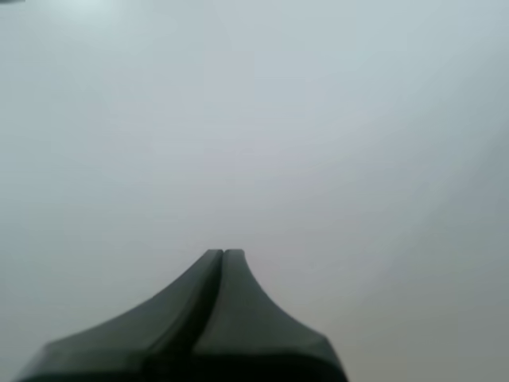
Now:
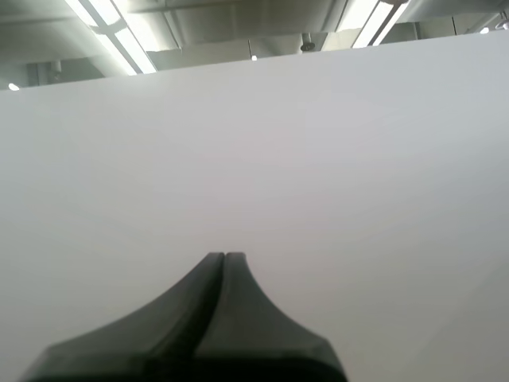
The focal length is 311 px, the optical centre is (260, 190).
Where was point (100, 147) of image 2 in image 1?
[80, 38]
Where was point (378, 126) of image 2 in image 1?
[352, 15]
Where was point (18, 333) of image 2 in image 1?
[2, 220]
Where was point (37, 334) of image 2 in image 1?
[21, 221]
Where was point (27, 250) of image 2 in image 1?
[9, 138]
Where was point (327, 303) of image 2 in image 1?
[306, 187]
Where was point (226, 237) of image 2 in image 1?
[205, 123]
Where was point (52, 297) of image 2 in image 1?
[35, 184]
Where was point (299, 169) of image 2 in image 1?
[276, 57]
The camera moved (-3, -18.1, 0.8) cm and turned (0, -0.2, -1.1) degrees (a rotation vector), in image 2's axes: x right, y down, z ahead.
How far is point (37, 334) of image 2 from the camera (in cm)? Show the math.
Same point in image 1: (21, 221)
Lens distortion: small
Corrected for the turn = (21, 221) rotated by (0, 0.2, 1.1) degrees = (22, 216)
Shift in y = 216 - 334 = -118 px
Pixels from centre = 216 - 190 = 26 px
Depth = (focal length · move down - pixels from centre · move ahead) / shift = (311 · (-18.1) - 26 · 0.8) / (-118) = (-5629.1 - 20.8) / (-118) = -5649.9 / (-118) = 47.9 cm
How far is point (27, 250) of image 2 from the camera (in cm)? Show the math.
Same point in image 1: (9, 138)
Lens distortion: small
Corrected for the turn = (9, 138) rotated by (0, 0.2, 1.1) degrees = (12, 133)
Shift in y = 133 - 250 = -117 px
Pixels from centre = 133 - 190 = -57 px
Depth = (focal length · move down - pixels from centre · move ahead) / shift = (311 · (-18.1) - (-57) · 0.8) / (-117) = (-5629.1 - (-45.6)) / (-117) = -5583.5 / (-117) = 47.7 cm
